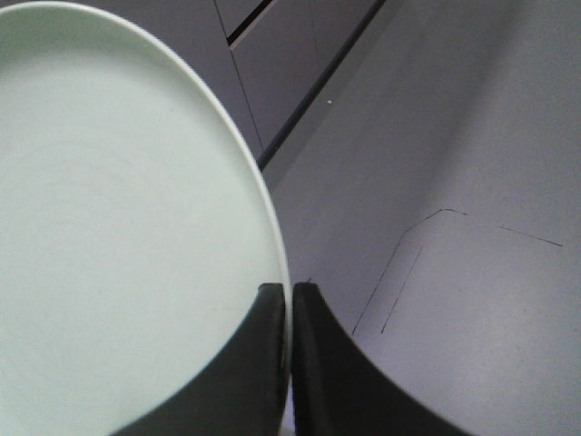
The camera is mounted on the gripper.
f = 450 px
For this image, determine the depth of the spot at pixel (x=354, y=315).
3.8 feet, roughly.
What is the distance between the camera and the spot at pixel (x=512, y=64)?
Around 5.2 feet.
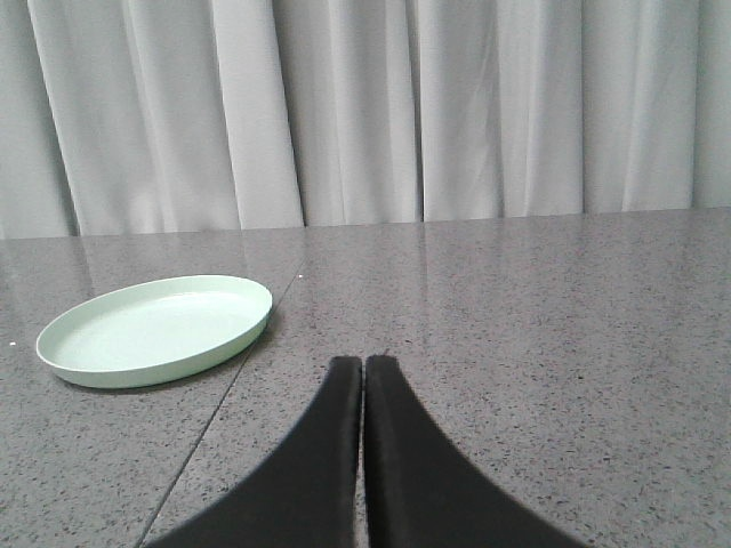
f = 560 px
For this image, determine the depth of the spot at pixel (x=388, y=292).
1.8 feet, roughly.
What is the distance between the camera and the spot at pixel (x=652, y=389)?
Around 1.2 feet.
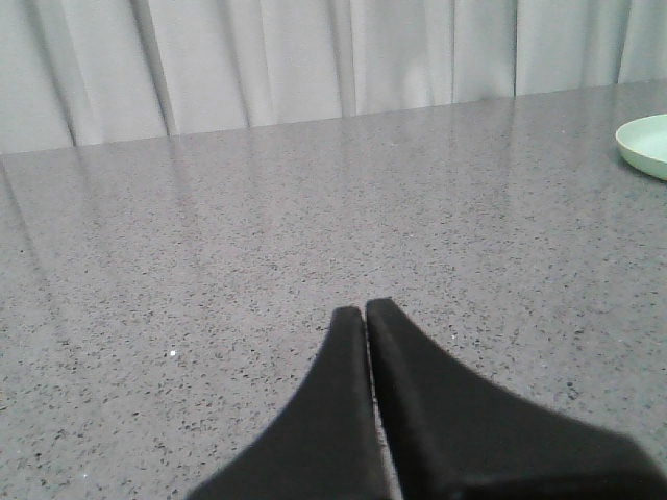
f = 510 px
For this image, determine the depth of the spot at pixel (x=233, y=391).
0.8 feet, roughly.
What is the distance between the camera and the spot at pixel (x=416, y=48)?
Around 2.3 feet.
